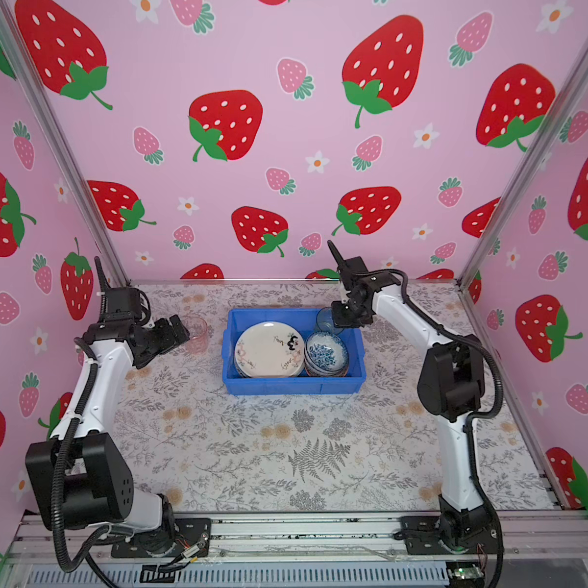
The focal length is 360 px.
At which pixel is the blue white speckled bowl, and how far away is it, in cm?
(325, 354), 95.7 cm
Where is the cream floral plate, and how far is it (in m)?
(264, 350), 1.022 m
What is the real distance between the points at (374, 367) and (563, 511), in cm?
53.1
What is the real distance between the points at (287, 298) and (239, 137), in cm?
50.8
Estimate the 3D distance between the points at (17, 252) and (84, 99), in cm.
38.8
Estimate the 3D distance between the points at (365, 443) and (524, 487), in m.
0.364
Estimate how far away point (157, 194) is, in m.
1.023
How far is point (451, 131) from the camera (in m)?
0.897
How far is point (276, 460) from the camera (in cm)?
86.6
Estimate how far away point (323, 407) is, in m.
0.955
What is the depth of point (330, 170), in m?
0.972
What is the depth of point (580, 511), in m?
0.808
